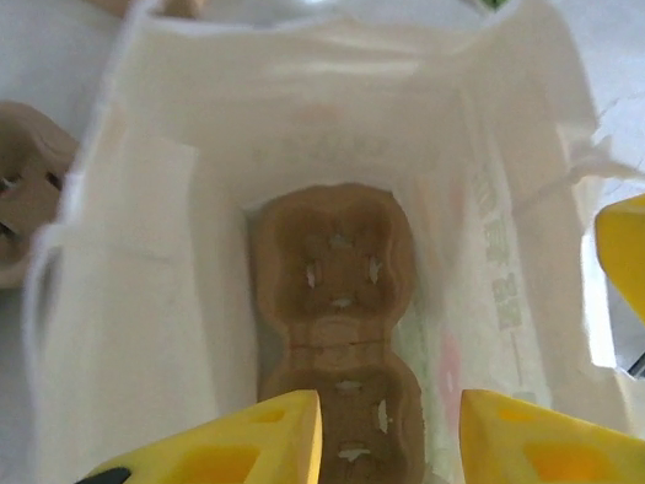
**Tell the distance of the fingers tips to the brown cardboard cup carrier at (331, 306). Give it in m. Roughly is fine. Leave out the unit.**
0.26

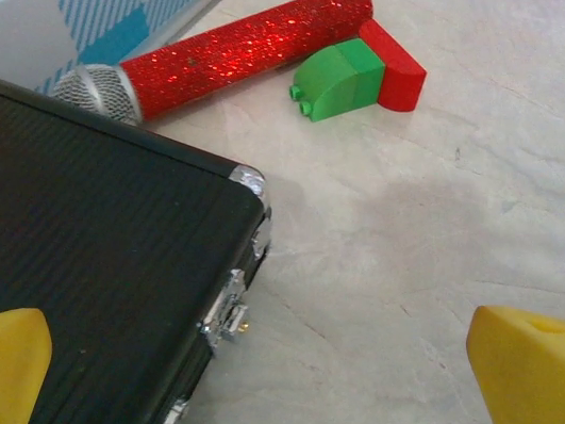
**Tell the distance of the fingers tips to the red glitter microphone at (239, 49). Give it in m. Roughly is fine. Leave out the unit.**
0.21

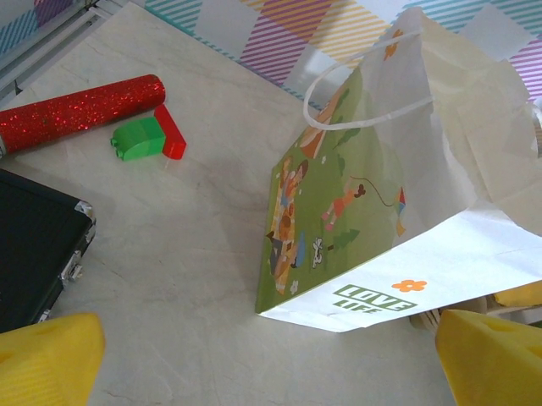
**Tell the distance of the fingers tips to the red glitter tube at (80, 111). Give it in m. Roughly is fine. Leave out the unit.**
0.35

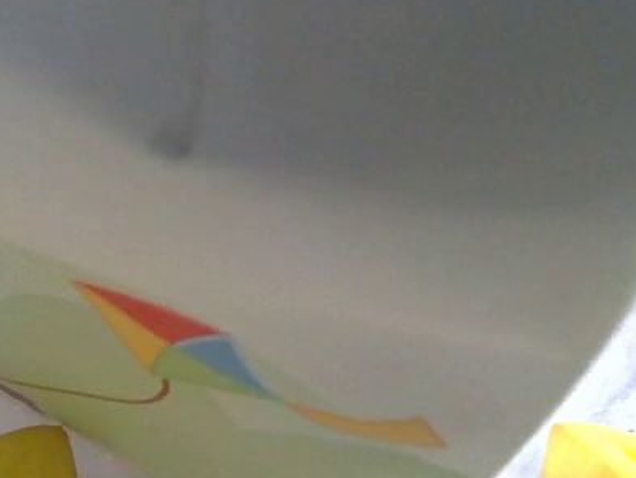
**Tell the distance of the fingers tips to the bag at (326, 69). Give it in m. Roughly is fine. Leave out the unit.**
0.07

